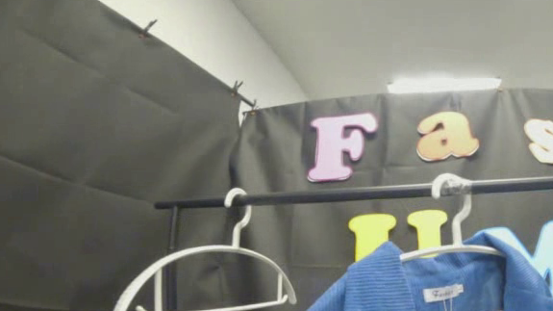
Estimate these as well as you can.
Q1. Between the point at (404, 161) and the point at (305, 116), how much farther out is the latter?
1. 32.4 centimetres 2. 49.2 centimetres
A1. 1

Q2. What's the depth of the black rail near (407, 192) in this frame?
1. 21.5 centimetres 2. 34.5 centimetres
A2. 2

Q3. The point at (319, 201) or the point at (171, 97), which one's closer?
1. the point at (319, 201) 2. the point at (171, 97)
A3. 1

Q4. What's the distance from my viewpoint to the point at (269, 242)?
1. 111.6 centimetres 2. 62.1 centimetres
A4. 1

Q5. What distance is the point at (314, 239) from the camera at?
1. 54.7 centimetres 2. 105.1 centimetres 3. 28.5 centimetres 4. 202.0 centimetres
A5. 2

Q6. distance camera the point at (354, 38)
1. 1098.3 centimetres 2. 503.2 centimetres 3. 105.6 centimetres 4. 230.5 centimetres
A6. 4

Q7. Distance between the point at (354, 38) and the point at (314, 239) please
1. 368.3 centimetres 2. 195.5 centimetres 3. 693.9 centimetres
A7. 2

